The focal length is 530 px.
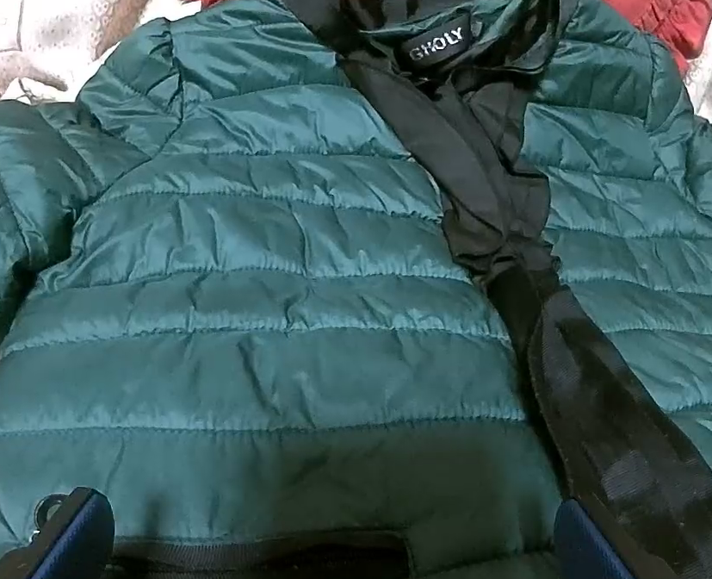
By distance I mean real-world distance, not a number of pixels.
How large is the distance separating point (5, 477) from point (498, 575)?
153 mm

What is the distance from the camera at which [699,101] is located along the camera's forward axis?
39.8 centimetres

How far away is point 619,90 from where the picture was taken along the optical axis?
0.335 meters

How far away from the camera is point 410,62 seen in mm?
318

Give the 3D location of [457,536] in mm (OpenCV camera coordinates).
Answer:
(30, 69, 137)

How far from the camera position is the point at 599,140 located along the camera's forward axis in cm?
33.5

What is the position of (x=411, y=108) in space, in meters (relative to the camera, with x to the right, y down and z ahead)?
(0.032, -0.104, 0.293)

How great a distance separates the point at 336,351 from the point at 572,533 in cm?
11.2

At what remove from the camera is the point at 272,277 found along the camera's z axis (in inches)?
8.51

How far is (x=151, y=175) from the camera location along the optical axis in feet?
0.795

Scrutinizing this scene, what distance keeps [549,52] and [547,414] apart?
0.822 ft

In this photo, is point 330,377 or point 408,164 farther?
point 408,164

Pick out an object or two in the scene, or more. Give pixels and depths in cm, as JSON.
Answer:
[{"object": "jacket", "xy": [272, 325], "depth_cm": 19.7}]

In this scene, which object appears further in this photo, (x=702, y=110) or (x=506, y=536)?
(x=702, y=110)

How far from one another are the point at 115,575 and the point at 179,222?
5.98 inches

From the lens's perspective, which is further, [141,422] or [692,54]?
[692,54]

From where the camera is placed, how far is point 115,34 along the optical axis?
0.353 m

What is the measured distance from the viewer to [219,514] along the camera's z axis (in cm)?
13.7
